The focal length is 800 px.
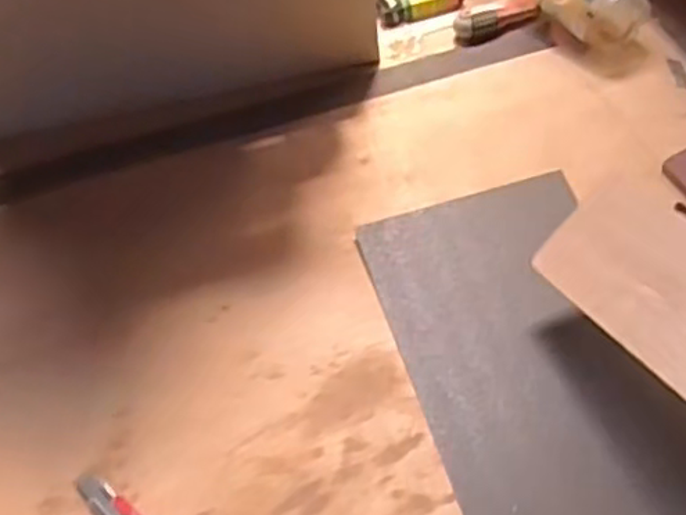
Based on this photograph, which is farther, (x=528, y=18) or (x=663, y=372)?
(x=528, y=18)

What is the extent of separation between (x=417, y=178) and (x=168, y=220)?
0.264 meters

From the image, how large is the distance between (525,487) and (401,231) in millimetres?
290

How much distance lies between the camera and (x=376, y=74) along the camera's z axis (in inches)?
38.83

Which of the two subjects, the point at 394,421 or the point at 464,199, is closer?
the point at 394,421

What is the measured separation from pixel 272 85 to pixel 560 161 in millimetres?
372

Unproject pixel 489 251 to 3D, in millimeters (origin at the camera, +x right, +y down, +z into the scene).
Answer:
(149, -6, 796)

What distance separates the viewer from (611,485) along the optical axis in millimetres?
653

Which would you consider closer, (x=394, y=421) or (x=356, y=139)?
(x=394, y=421)

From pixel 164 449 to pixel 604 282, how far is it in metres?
0.406

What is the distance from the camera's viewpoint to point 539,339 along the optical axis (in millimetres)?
736

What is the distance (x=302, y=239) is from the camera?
0.841 meters

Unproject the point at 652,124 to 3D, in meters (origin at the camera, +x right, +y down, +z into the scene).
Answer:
(0.352, -0.153, 0.869)

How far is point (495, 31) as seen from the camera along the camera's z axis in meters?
0.981

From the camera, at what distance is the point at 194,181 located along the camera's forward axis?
2.998 feet

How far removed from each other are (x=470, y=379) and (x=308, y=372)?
0.484ft

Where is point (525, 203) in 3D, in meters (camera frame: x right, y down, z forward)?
(0.192, -0.057, 0.818)

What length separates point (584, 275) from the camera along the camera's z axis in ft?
2.183

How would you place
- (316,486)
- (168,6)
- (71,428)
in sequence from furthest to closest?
(168,6)
(71,428)
(316,486)

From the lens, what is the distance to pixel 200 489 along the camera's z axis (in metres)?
0.702

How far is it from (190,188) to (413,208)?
24.2 cm

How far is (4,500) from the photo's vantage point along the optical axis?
0.720 metres

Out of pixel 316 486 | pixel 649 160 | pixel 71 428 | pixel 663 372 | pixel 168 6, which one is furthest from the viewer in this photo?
pixel 168 6
